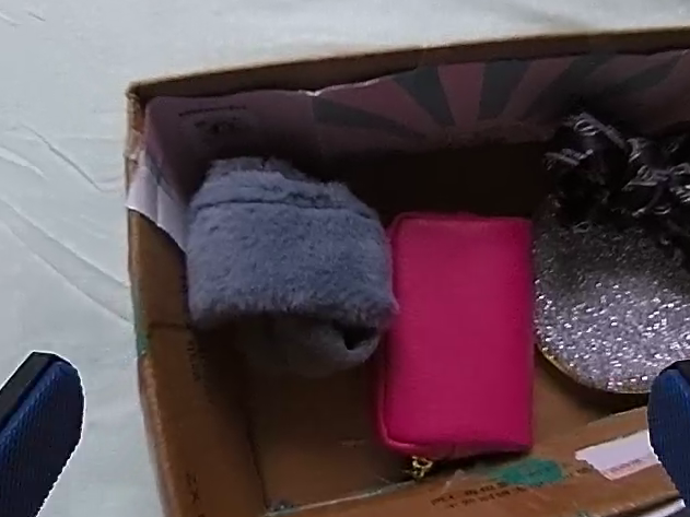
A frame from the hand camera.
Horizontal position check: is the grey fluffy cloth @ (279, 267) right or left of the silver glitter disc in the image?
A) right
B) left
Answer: B
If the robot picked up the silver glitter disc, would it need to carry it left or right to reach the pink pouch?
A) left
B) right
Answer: A
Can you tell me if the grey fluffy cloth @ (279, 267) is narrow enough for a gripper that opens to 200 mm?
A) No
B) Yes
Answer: B
